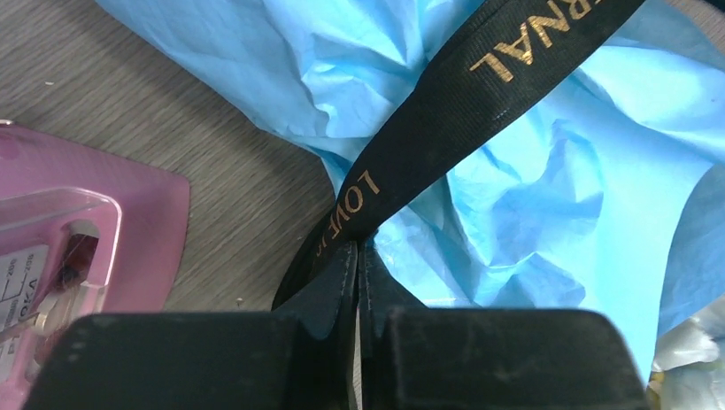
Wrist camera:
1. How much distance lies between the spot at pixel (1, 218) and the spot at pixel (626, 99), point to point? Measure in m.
0.179 metres
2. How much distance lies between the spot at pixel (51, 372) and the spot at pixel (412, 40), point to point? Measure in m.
0.112 metres
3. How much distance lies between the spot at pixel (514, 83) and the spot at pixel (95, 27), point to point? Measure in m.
0.184 metres
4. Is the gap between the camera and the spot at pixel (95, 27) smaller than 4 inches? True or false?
false
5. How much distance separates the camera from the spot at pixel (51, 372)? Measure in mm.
31 millimetres
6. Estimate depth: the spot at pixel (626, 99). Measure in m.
0.118 metres
